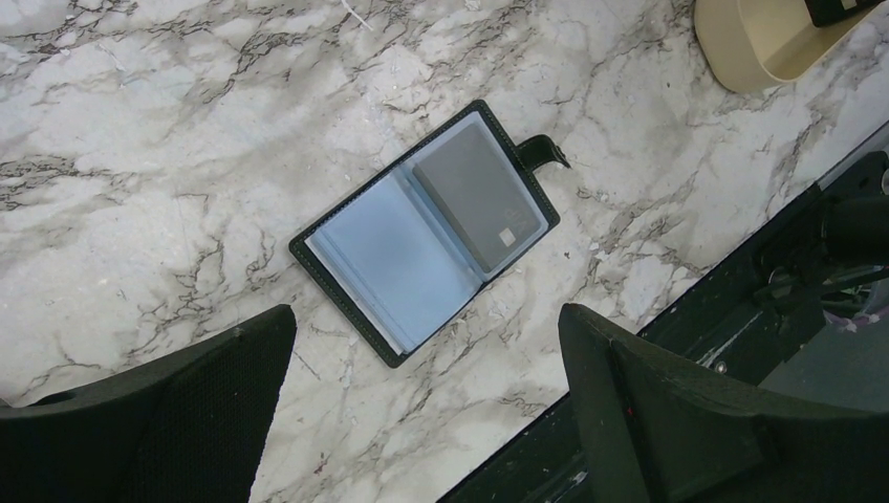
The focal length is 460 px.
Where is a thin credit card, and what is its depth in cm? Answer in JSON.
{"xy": [479, 196], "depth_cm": 29.7}
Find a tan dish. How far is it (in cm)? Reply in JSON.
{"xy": [742, 42], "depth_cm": 33.3}
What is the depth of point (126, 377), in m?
0.086
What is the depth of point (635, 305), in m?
0.364
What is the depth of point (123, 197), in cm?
23.9
